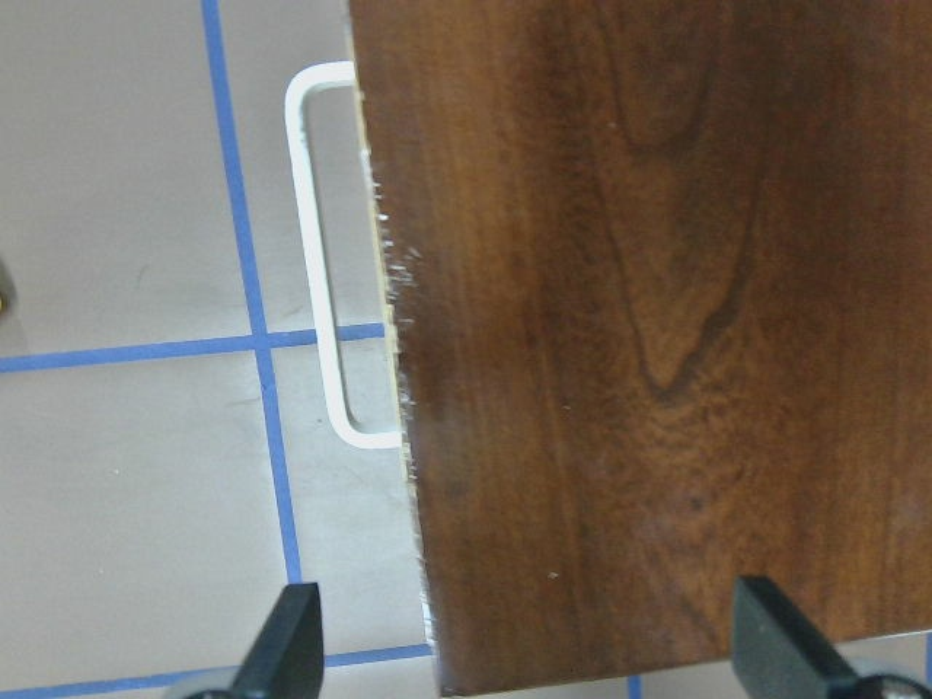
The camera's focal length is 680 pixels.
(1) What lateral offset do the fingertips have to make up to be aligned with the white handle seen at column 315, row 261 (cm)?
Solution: Should be 11.7 centimeters to the left.
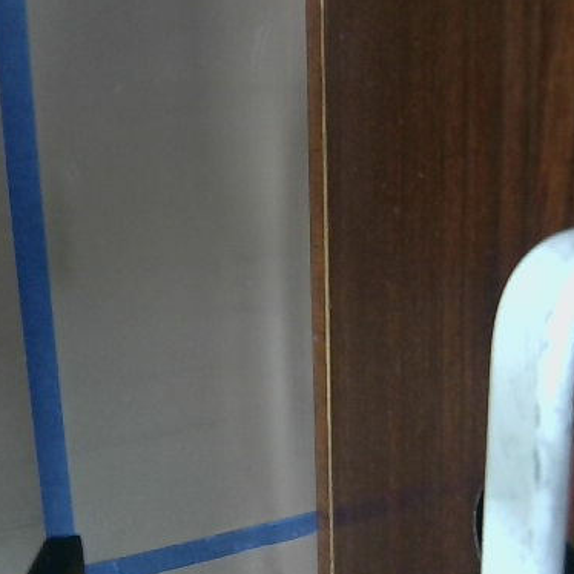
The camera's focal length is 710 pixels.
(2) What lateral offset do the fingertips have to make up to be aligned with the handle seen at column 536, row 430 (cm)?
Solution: Should be 3.7 centimeters to the right.
